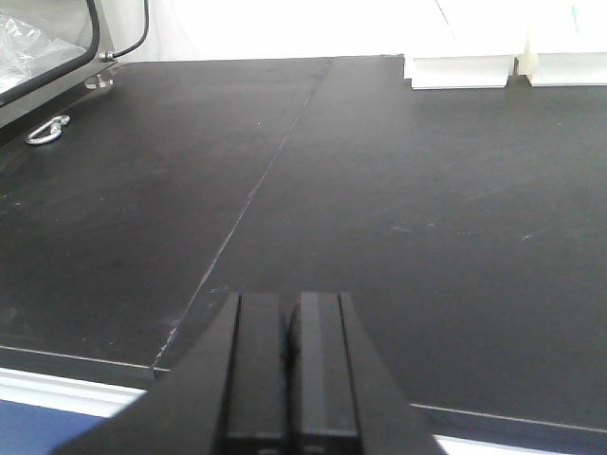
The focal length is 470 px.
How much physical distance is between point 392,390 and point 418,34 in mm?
865

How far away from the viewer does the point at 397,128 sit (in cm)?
58.6

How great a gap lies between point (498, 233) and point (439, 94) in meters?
0.352

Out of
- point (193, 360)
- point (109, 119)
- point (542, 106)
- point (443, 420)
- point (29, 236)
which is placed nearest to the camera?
point (193, 360)

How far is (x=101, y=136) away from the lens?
67.4 centimetres

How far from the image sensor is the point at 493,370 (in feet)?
0.891

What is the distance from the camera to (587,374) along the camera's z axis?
262mm

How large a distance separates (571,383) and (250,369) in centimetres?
24.6

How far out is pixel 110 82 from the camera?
0.931 meters

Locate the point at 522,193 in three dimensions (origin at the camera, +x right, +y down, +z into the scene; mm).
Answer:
(207, -11, 426)

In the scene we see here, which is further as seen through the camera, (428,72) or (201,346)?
(428,72)

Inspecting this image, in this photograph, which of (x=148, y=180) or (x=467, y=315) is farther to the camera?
(x=148, y=180)

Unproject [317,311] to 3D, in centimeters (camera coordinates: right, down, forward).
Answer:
(0.5, 2.3, 10.1)

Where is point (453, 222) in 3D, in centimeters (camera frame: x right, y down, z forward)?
(13.7, 1.4, 40.0)

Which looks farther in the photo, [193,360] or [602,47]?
[602,47]

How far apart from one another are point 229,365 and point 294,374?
0.48 inches

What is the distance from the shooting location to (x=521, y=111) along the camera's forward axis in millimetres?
589

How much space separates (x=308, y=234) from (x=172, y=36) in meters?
0.692

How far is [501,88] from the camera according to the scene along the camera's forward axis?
666mm

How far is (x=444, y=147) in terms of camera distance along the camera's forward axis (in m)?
0.526

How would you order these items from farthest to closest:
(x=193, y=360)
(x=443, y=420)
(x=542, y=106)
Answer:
(x=542, y=106) → (x=443, y=420) → (x=193, y=360)

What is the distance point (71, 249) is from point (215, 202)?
0.456 feet

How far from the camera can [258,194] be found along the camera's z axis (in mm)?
481
